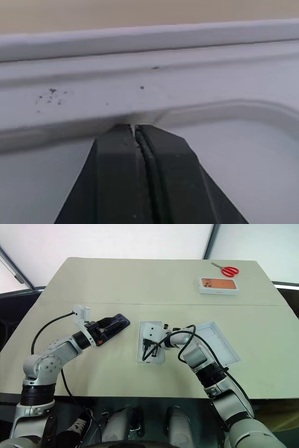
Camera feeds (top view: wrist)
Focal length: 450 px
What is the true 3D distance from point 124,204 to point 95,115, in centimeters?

3.1 cm.

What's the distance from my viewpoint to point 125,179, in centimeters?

7.2 cm.

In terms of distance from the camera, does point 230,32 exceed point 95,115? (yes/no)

Yes.

